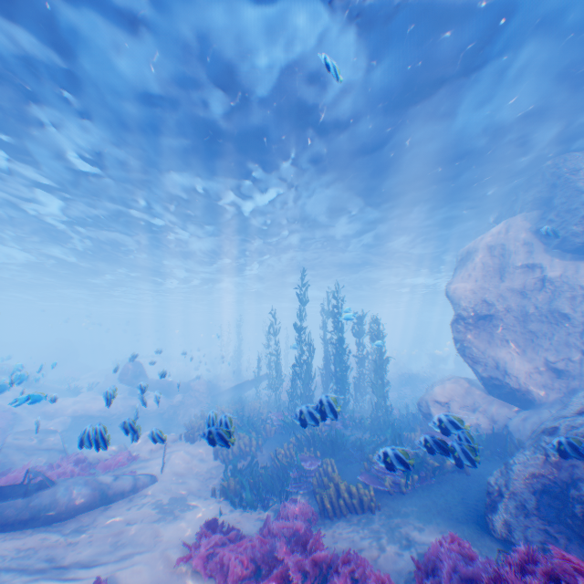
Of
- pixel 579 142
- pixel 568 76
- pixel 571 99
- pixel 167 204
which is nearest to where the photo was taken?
pixel 568 76

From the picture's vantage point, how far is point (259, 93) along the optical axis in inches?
380

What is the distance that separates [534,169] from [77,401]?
30915mm

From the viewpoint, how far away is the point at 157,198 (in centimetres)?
1648

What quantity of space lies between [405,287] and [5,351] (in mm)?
66021

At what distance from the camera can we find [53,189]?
15641 millimetres

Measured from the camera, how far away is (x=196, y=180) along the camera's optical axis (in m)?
14.7

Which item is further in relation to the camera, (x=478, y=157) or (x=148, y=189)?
(x=148, y=189)

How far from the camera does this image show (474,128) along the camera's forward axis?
11.1 metres

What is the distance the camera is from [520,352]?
11203 mm

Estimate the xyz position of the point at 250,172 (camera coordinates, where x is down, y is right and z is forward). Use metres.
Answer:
(-5.73, -1.98, 13.95)

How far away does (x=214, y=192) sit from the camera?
1577 cm

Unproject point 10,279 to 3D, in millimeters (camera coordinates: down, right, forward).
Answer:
(-1548, -35369, 36688)

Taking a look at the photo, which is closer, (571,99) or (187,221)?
(571,99)

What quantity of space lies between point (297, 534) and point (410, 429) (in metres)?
8.17

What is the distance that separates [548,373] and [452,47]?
11106 millimetres

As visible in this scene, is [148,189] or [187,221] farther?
[187,221]

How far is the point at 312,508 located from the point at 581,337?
1079 cm

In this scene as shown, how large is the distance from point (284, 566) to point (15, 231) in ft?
90.0

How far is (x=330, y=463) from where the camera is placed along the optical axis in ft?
32.0

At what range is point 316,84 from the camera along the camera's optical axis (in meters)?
9.31

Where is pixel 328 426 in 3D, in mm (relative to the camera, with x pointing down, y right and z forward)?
(5819, 1558, 12625)

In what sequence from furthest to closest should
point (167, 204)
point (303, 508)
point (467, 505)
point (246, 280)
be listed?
point (246, 280) > point (167, 204) > point (303, 508) > point (467, 505)
